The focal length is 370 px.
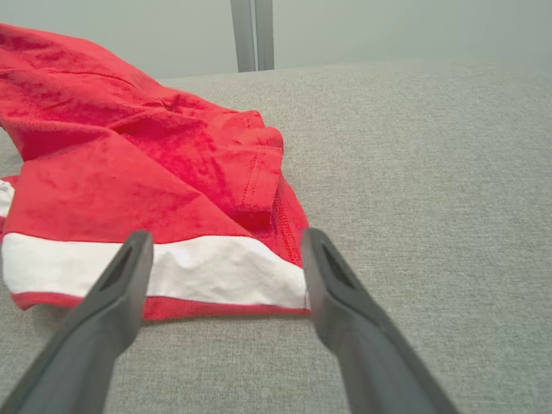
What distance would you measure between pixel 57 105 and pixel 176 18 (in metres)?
0.548

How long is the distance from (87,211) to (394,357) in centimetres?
18.5

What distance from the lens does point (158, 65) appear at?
758 millimetres

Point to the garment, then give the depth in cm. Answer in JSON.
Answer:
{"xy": [123, 144], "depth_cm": 22.6}

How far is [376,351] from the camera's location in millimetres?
75

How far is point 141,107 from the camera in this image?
0.250 meters

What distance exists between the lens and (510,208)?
0.261 metres

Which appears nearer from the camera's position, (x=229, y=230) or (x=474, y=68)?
(x=229, y=230)

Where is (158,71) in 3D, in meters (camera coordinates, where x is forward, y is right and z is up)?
(0.764, -0.248, 0.291)

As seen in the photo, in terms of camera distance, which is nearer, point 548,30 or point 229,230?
point 229,230

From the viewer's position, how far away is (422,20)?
73.8 centimetres

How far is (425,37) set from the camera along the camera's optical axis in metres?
0.758

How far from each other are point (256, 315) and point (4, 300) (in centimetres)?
16.2

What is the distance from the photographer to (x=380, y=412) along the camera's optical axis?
66mm

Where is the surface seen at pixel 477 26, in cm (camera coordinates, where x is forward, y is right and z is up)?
(75.0, 37.0, 33.6)

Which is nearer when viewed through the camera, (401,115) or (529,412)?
(529,412)

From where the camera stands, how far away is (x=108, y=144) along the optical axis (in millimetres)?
225

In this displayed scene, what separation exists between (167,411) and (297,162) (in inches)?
7.70
